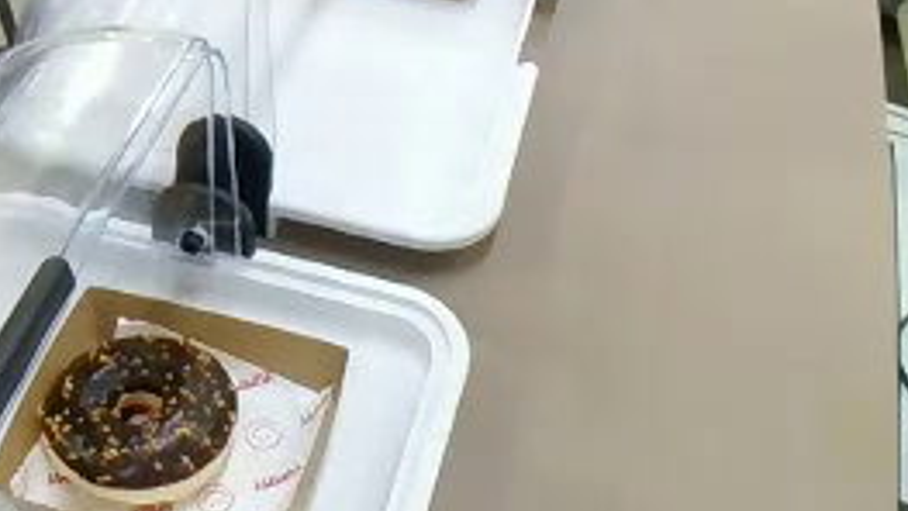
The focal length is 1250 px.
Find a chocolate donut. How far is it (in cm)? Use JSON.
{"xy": [143, 412], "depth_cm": 59.2}
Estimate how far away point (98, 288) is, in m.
0.625
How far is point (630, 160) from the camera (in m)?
0.777
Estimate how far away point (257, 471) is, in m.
0.603
